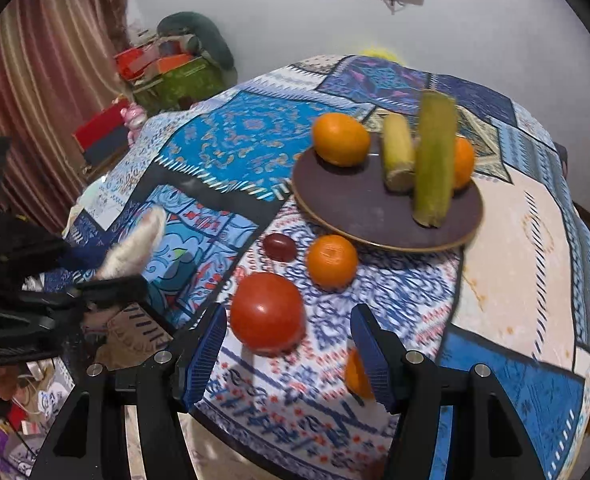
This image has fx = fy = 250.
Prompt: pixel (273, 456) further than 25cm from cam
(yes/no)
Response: No

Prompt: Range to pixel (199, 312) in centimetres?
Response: 17.3

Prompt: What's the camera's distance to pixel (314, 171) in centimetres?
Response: 25.0

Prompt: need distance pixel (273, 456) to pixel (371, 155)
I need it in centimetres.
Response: 29.3

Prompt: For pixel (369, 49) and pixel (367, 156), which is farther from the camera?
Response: pixel (369, 49)

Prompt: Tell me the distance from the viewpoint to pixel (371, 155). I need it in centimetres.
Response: 26.6

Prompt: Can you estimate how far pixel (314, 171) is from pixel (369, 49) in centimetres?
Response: 120.2

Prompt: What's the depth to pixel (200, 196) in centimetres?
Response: 26.3

